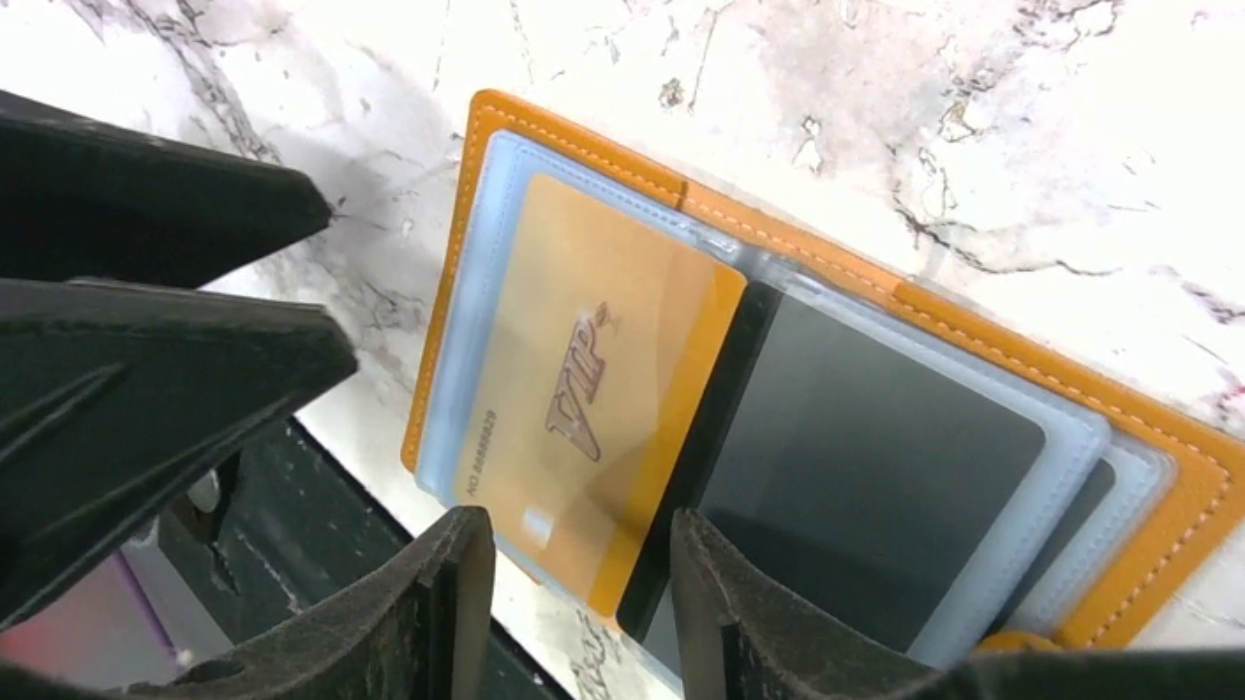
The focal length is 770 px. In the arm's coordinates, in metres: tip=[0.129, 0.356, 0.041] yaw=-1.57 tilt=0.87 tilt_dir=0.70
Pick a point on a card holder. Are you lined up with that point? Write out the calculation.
Card holder: pixel (1175, 515)
Spot straight below the gripper: (633, 499)
Gap right in the picture ≈ 0.092 m
Gap up in the picture ≈ 0.014 m (measured in the arm's xy plane; from this camera angle, the point appears below the landing spot)
Picture right, in the arm's axes = (cos(yaw), sin(yaw)) = (cos(-1.57), sin(-1.57)) = (0.001, -1.000)
Picture up, in the arm's axes = (-sin(yaw), cos(yaw)) = (1.000, 0.001)
Move = gap right × picture right + gap up × picture up = 0.092 × (0.001, -1.000) + 0.014 × (1.000, 0.001) = (0.014, -0.092) m
New position = tip + move = (0.129, 0.356) + (0.014, -0.092) = (0.143, 0.264) m
Length of the move = √(0.014² + (-0.092)²) = 0.093 m
Lined up (within 0.02 m)? 0.093 ≥ 0.02, so no
